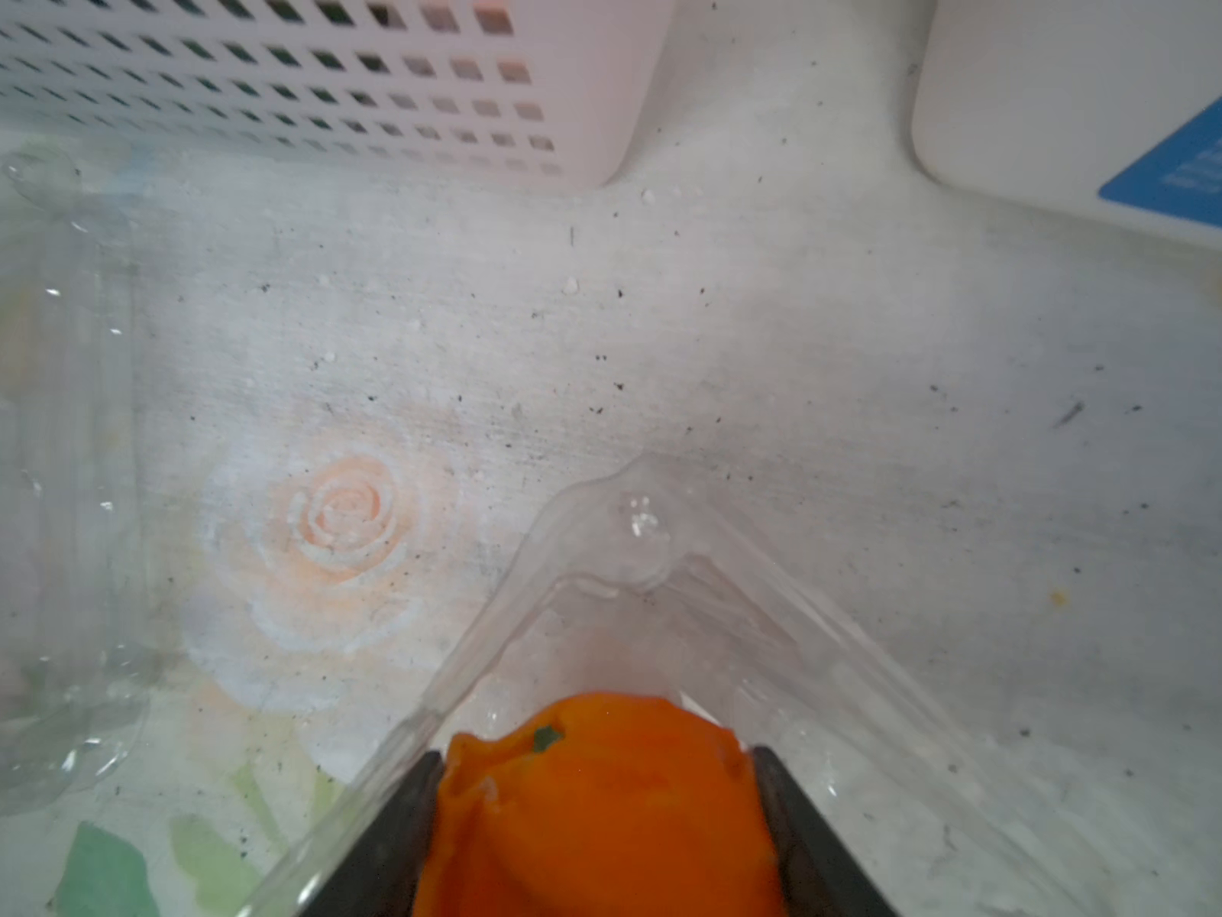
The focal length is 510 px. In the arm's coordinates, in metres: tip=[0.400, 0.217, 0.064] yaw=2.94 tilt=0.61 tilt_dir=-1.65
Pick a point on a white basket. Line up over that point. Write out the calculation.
White basket: pixel (502, 90)
Going straight down, the gripper lands at: (614, 689)
Gap right in the image ≈ -0.025 m
Gap up in the image ≈ 0.142 m
Image right, in the arm's axes = (cos(yaw), sin(yaw)) = (cos(2.94), sin(2.94)) = (-0.980, 0.200)
Image up, in the arm's axes = (-sin(yaw), cos(yaw)) = (-0.200, -0.980)
Move = gap right · image right + gap up · image up = -0.025 · (-0.980, 0.200) + 0.142 · (-0.200, -0.980) = (-0.004, -0.144) m
Goal = tip + move = (0.400, 0.217) + (-0.004, -0.144) = (0.396, 0.073) m
Length of the move = √((-0.004)² + (-0.144)²) = 0.144 m
Lined up to begin with (within 0.02 m)? 0.144 ≥ 0.02, so no
